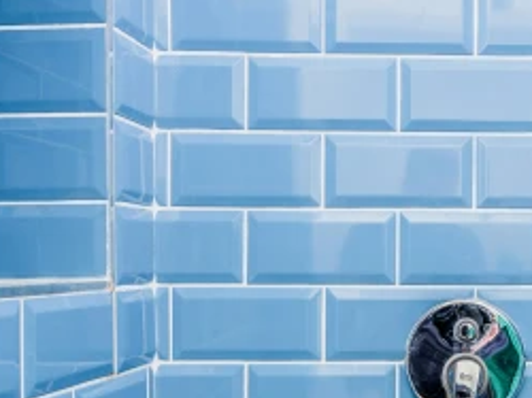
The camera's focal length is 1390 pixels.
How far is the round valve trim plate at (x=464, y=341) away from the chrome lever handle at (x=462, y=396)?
It comes to 6 centimetres.
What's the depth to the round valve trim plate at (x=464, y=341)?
Depth: 143 centimetres.
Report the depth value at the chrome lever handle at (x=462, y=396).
141 centimetres from the camera.
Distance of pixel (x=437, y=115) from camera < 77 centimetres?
No.
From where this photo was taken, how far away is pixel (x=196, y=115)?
145 centimetres.
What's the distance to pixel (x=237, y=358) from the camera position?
Around 147 centimetres.
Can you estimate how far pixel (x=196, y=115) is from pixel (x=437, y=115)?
Roughly 25 centimetres in a straight line.
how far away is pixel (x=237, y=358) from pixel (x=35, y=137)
It comes to 32 centimetres.
